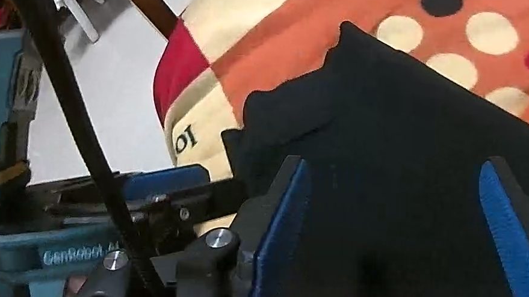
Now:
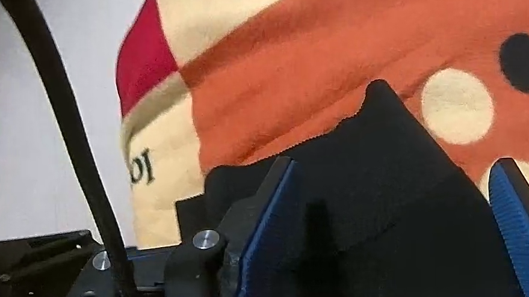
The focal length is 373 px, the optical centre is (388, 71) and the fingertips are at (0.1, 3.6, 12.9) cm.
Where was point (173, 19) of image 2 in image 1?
[201, 34]
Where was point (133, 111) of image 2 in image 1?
[175, 103]
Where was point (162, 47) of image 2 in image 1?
[196, 53]
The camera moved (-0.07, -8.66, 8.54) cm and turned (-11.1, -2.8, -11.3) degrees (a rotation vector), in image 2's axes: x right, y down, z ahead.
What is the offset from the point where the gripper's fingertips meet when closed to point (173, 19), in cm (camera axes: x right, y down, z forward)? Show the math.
Same point in image 1: (201, 34)
Lens distortion: large, but it mostly cancels out here
With the camera's turn undone = (201, 34) rotated by (11.1, 2.8, 11.3) degrees = (233, -75)
Disparity in y = -75 − 19 = -94 px
Pixels from centre = -75 − 71 = -146 px
Depth = (focal length × move down − pixels from centre × move ahead) ÷ disparity = (373 × (-8.66) − (-146) × 8.54) ÷ (-94) = (-3230.18 − (-1246.84)) ÷ (-94) = -1983.34 ÷ (-94) = 21.1 cm
Right of the camera ≈ -14.0 cm
Down from the camera ≈ -3.4 cm
Offset = (right, down, depth) − fingertips = (-14.0, -3.4, 21.1) − (0.1, 3.6, 12.9) = (-14.1, -7.0, 8.2) cm
Between the fingers? no
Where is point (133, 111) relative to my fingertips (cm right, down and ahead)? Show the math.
Same point in image 1: (175, 103)
Lens distortion: too large to triangulate
Depth by eye ≈ 19.5 cm
Right of the camera ≈ -16.2 cm
Down from the camera ≈ 2.6 cm
Offset = (right, down, depth) − fingertips = (-16.2, 2.6, 19.5) − (0.1, 3.6, 12.9) = (-16.3, -1.0, 6.6) cm
Between the fingers? no
